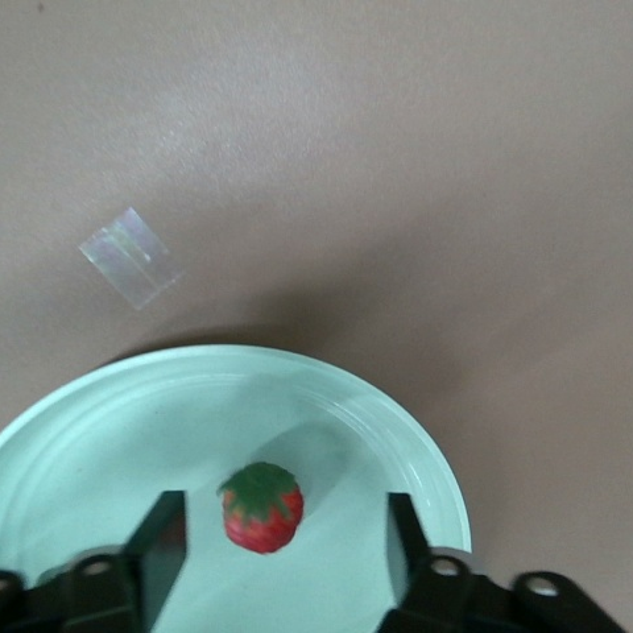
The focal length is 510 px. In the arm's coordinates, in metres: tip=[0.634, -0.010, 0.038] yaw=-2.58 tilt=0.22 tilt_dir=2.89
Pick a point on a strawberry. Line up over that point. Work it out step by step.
Strawberry: at (263, 497)
Where the gripper would land: (278, 464)
Offset right in the picture ≈ -0.007 m
Offset up in the picture ≈ -0.006 m
Picture right, in the arm's axes = (cos(yaw), sin(yaw)) = (cos(-2.58), sin(-2.58)) = (-0.846, -0.533)
Picture up, in the arm's axes = (-sin(yaw), cos(yaw)) = (0.533, -0.846)
Move = offset right * picture right + offset up * picture up = -0.007 * (-0.846, -0.533) + (-0.006) * (0.533, -0.846) = (0.003, 0.009) m
Target = tip + move = (0.634, -0.010) + (0.003, 0.009) = (0.637, -0.001) m
Distance to move = sqrt(0.003^2 + 0.009^2) = 0.009 m
Already lined up (within 0.02 m)? 0.009 < 0.02, so yes
